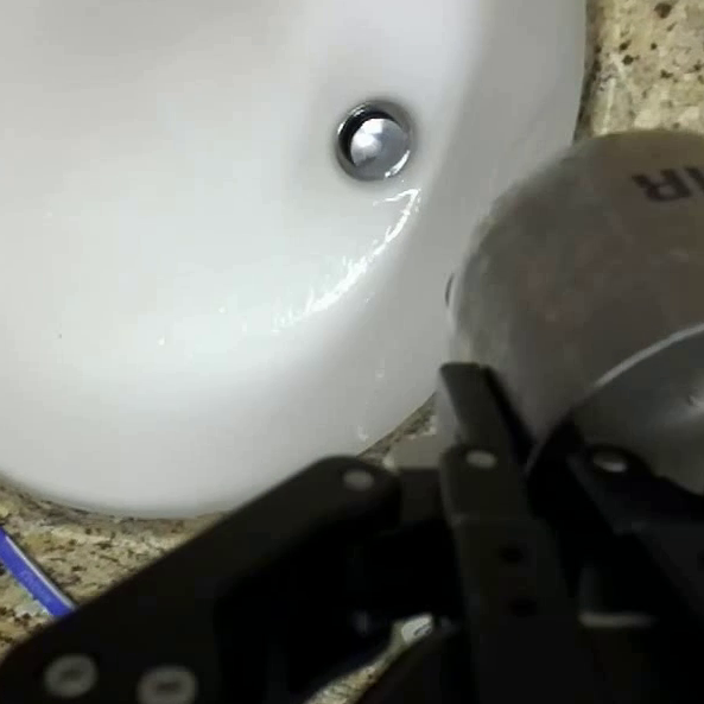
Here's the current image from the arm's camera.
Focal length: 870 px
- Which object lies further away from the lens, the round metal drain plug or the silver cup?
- The round metal drain plug
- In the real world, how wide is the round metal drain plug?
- About 50 mm
